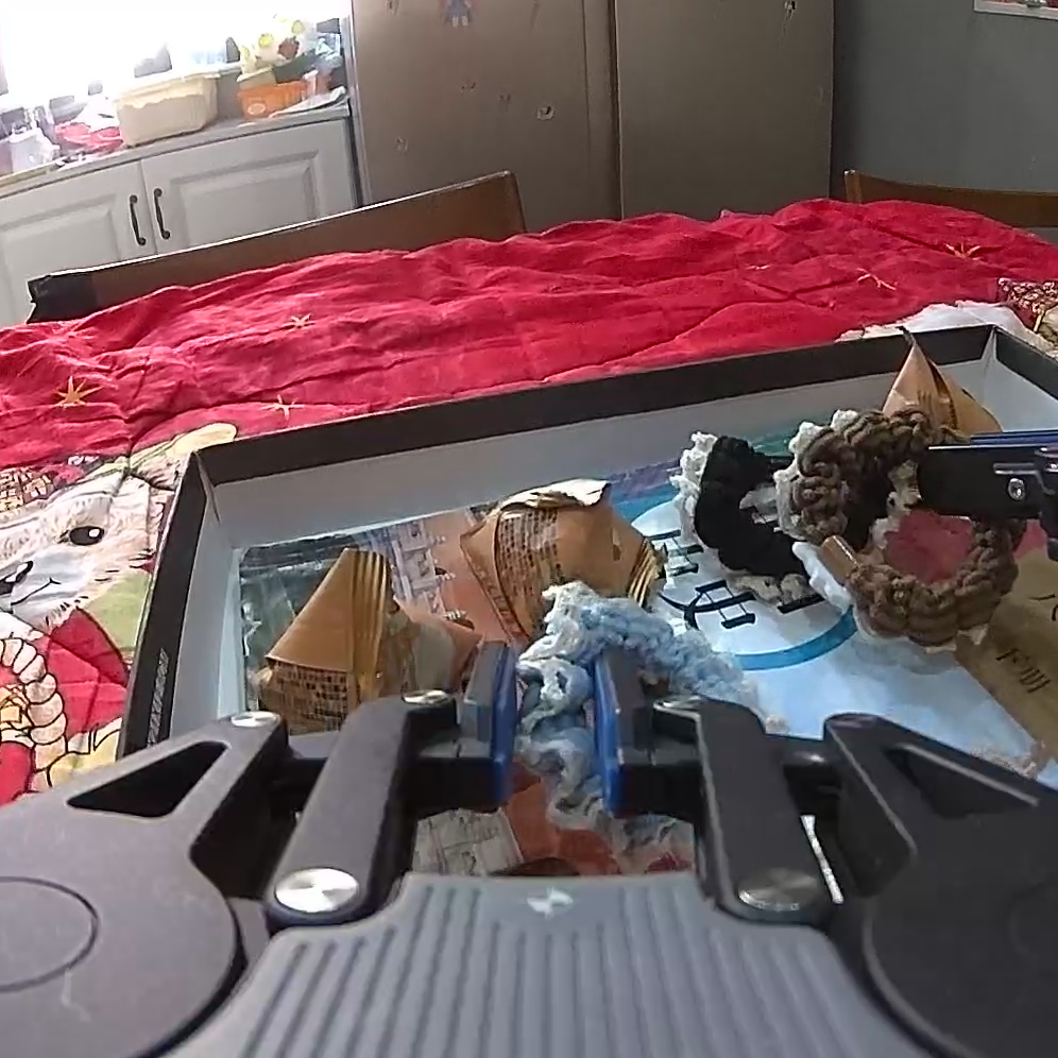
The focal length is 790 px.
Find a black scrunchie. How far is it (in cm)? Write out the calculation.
Pixel: (748, 542)
Edge pixels: (722, 437), (754, 574)
Apparent size = sqrt((754 - 722)^2 + (574 - 437)^2) = 141 px
Physical size: about 4.0 cm
Depth = focal length * physical size / apparent size = 790 * 4.0 / 141 = 22.4 cm
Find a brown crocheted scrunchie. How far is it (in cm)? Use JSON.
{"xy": [848, 471], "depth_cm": 20.8}
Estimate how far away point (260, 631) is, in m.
0.210
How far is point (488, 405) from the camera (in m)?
0.258
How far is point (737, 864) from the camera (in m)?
0.063
